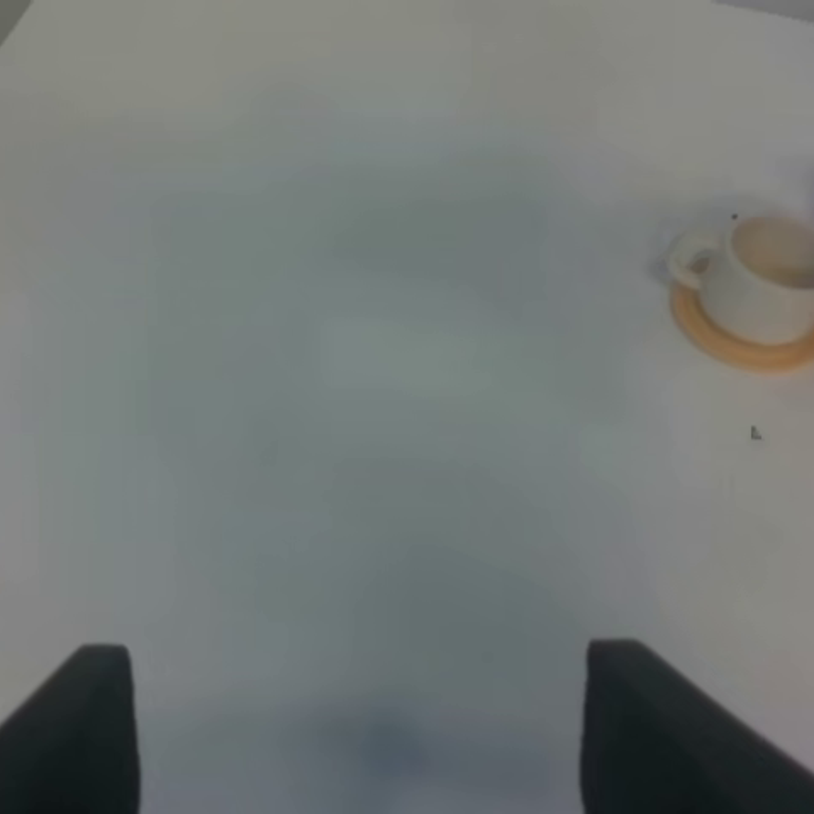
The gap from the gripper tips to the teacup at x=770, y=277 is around 42.4 cm.
